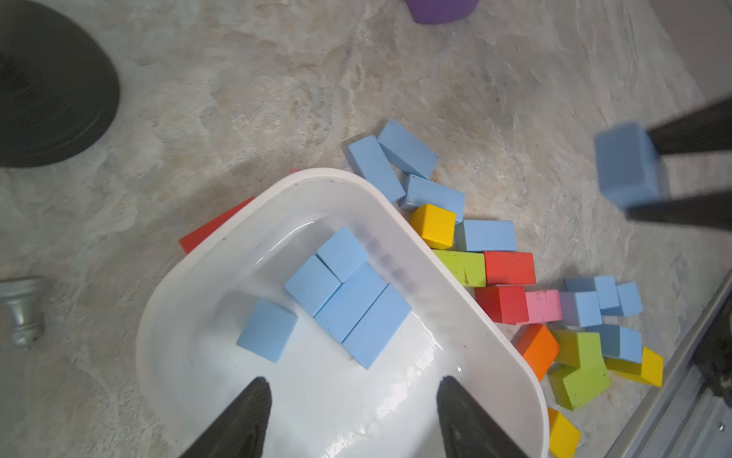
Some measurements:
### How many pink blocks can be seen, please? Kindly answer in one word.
One

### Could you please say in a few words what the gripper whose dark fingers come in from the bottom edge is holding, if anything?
Nothing, it is empty.

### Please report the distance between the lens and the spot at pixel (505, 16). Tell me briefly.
Estimated at 33 cm.

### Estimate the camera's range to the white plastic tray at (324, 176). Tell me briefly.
16 cm from the camera.

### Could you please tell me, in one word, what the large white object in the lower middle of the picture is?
Tray

